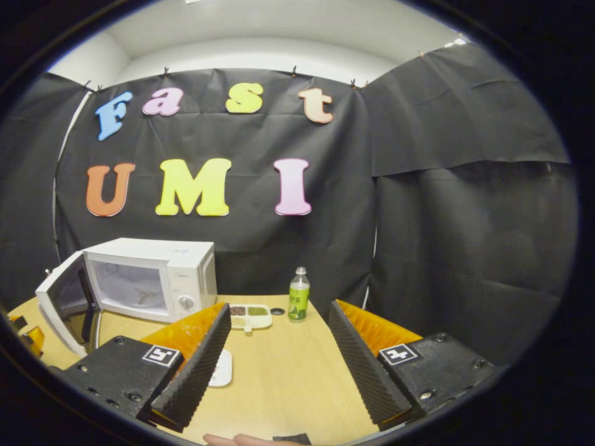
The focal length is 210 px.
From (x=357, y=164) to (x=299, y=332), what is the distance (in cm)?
90.1

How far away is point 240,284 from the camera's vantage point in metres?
0.862

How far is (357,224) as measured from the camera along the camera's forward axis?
0.974 m

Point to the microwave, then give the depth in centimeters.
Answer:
(151, 275), 63.6 centimeters

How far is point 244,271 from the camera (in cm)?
86.5

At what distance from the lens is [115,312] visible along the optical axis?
0.408 meters

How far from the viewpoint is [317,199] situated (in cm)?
94.5

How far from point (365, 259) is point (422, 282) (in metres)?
0.363

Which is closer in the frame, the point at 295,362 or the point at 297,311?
the point at 295,362

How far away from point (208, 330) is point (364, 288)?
106.3 cm

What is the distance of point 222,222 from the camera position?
2.771 feet

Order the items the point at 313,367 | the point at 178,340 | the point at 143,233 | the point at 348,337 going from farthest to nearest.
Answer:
the point at 143,233 > the point at 313,367 > the point at 348,337 > the point at 178,340

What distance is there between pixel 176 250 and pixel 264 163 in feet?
1.918

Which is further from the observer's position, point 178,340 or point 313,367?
point 313,367

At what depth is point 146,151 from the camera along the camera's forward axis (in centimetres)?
71.0

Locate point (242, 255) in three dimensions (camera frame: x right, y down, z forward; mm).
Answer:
(-244, 164, 860)

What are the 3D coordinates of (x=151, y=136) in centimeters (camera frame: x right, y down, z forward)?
(-69.9, -49.5, 70.7)

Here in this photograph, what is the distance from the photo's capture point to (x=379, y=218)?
96.4 cm
